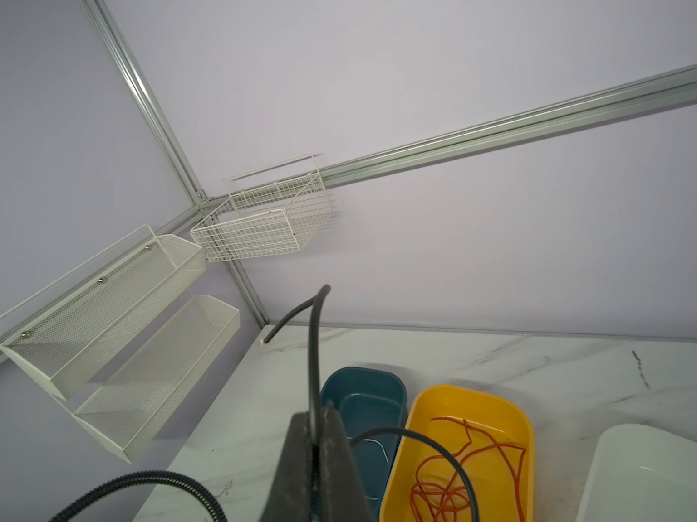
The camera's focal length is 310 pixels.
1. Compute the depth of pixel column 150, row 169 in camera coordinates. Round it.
I'd estimate 68 centimetres.
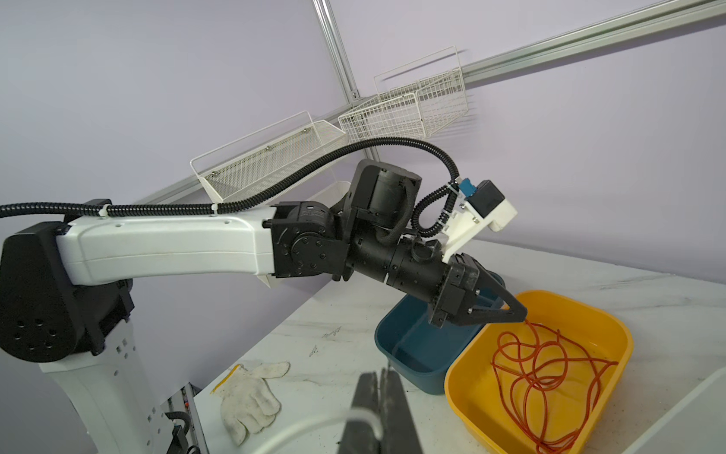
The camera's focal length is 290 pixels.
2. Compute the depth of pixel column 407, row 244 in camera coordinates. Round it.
I'd estimate 32 centimetres.
